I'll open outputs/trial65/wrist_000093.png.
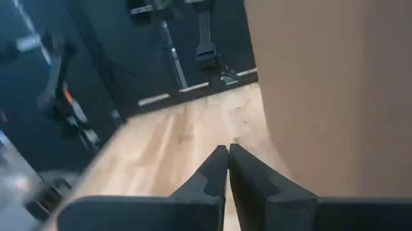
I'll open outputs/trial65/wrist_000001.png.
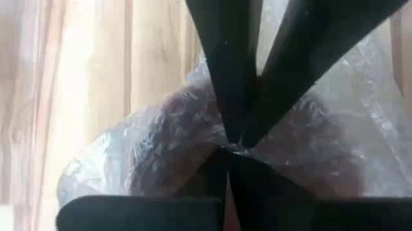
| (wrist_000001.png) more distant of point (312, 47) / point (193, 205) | point (312, 47) |
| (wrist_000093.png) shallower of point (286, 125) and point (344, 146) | point (344, 146) |
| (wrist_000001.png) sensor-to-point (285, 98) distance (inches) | 2.7 |
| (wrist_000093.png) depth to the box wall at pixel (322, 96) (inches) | 6.6 |
